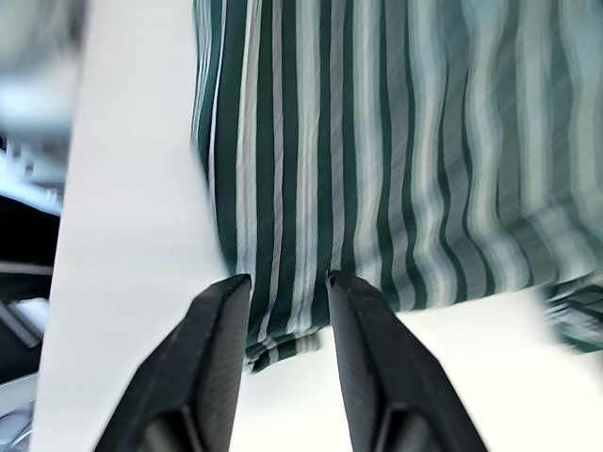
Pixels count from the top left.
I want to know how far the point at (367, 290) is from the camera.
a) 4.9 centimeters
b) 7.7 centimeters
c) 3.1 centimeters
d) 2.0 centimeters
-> b)
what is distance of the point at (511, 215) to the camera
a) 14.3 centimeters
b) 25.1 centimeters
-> a)
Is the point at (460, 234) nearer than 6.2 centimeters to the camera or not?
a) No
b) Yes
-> a)
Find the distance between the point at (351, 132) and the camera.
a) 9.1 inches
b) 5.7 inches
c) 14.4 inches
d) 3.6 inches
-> b)
